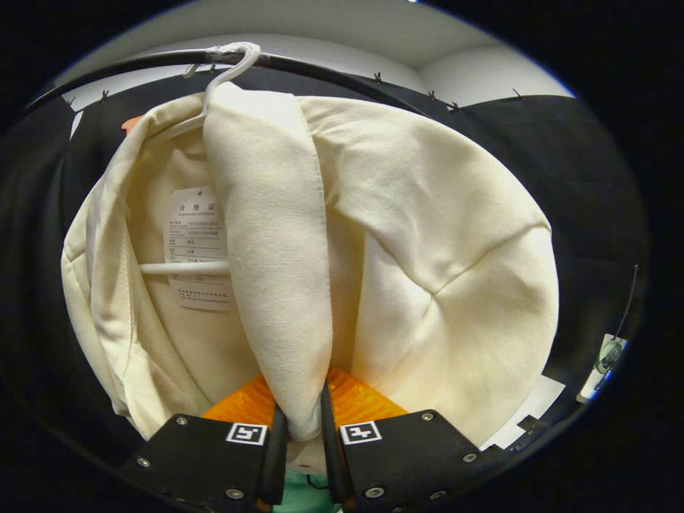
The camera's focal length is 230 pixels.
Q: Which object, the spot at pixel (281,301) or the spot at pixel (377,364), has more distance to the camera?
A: the spot at pixel (377,364)
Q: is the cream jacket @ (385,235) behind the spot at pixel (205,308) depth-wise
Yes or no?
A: no
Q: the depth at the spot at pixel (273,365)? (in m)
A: 0.079 m
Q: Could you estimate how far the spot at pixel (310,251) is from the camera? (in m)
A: 0.079 m
